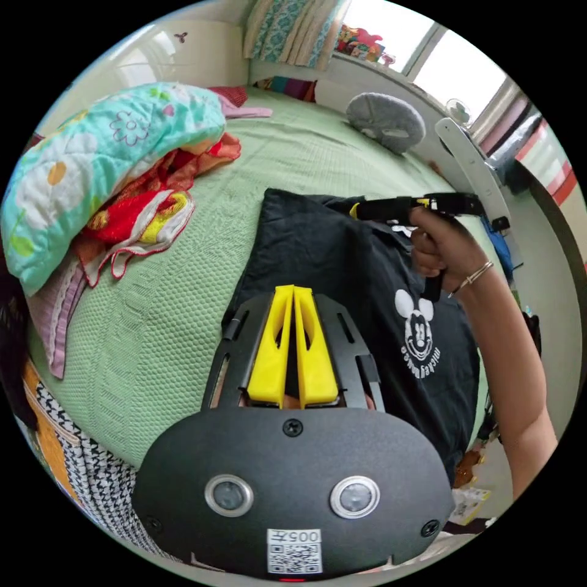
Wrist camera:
Could you estimate how far pixel column 318, row 219 is from the camera?

11 inches

How far does pixel column 259, row 264 lie from the point of view of this shot?

9 inches

Depth of pixel column 269, row 151 minus depth of pixel column 336, row 235?

3 inches

